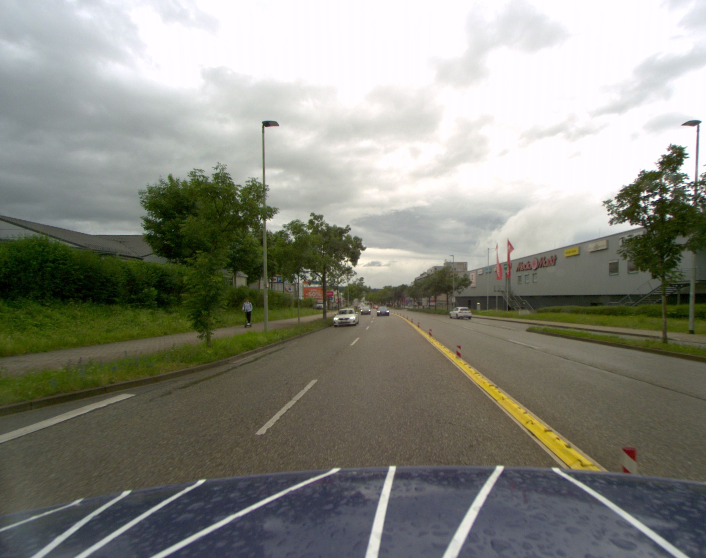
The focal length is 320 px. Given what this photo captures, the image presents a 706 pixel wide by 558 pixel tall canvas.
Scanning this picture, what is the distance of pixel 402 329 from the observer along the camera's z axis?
813 inches

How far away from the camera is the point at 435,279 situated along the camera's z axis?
57966 mm

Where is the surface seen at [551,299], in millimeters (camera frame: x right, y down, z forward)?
(31373, 3206, 46099)

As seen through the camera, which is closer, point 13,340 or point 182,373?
point 182,373

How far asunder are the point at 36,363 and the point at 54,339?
433 centimetres

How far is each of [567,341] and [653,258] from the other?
4826 millimetres

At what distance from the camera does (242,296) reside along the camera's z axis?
32760 millimetres

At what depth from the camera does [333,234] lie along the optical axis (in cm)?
2886

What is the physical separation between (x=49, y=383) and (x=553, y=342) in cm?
1565

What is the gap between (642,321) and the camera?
18.0m

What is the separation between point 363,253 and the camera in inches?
1237

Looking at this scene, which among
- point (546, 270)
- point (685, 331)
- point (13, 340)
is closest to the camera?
point (13, 340)

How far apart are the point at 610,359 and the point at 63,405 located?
12967 millimetres

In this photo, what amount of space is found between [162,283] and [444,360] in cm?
2035

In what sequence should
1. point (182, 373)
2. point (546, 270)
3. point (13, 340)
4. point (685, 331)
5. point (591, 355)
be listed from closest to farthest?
point (182, 373)
point (591, 355)
point (13, 340)
point (685, 331)
point (546, 270)

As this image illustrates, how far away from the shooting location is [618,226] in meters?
10.4

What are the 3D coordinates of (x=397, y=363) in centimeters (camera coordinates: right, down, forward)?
(129, 238, 865)

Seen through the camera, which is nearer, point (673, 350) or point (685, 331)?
point (673, 350)

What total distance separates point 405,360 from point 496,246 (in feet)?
125

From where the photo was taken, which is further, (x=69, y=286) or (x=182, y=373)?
(x=69, y=286)

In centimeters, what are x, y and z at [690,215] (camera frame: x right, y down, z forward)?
(1010, -192, 845)

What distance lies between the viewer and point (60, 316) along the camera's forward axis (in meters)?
15.9

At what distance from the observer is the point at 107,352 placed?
12.3 meters
